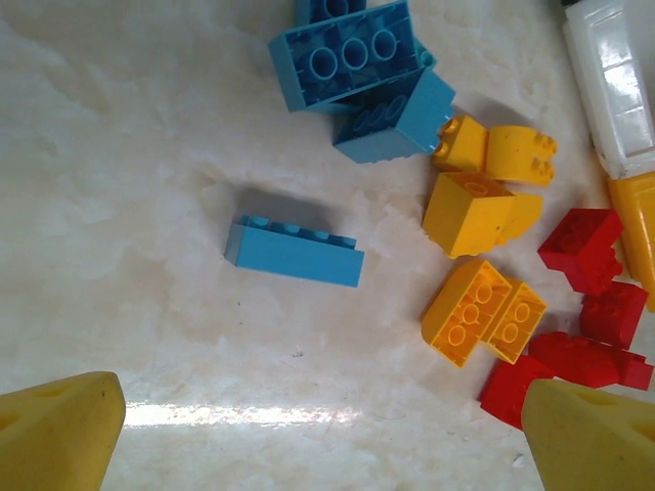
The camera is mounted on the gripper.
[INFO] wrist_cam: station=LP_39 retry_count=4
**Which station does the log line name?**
LP_39

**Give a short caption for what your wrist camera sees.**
Toy bricks grouped by colour

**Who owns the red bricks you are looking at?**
Can't tell from a photo.

**Which is the more distant of pixel x=570, y=102 and pixel x=257, y=17?**
pixel x=570, y=102

**Which sits further from the lens, the single blue brick located at x=295, y=253 or pixel x=648, y=238?**
pixel x=648, y=238

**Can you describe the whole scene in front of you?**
Toy building bricks in blue, yellow-orange and red lie on a pale, marbled surface, mostly gathered in groups by colour. One blue brick sits apart from the rest. Part of a white object shows at the upper right, and two yellow gripper fingers appear at the lower corners.

